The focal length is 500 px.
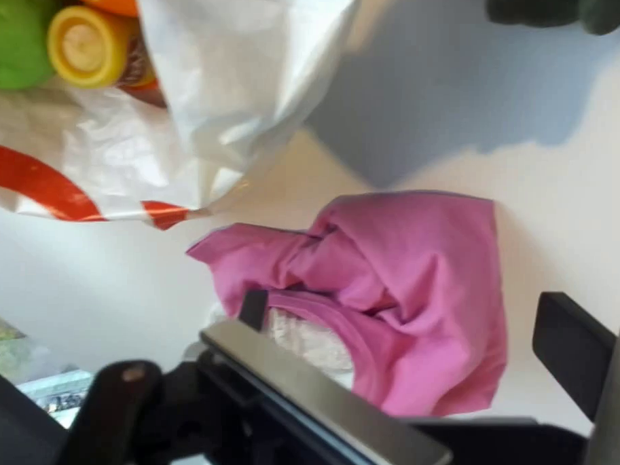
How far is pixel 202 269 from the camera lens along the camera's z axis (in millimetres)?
440

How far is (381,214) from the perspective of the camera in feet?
1.066

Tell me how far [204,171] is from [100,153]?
0.265 feet

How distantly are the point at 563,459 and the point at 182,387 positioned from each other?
74 mm

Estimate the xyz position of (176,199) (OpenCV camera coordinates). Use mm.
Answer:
(-72, -18, 268)

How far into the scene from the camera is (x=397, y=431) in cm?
8.0

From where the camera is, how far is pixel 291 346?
0.372 m

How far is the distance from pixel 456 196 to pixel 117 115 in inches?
8.46

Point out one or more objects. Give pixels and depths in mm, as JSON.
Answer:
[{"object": "crumpled pink cloth", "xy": [443, 277], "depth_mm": 300}, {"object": "yellow-capped container", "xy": [85, 47], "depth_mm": 248}]

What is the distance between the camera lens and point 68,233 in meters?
0.447

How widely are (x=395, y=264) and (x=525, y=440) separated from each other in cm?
21.9

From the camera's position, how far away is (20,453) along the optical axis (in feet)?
3.654

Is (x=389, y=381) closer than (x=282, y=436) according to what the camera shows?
No

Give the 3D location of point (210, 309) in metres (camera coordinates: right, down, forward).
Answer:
(-0.096, 0.074, 0.476)

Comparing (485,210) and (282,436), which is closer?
(282,436)

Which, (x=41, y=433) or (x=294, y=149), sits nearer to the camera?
(x=294, y=149)

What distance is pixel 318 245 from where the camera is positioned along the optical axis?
345 mm

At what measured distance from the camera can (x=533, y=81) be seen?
27.5 centimetres
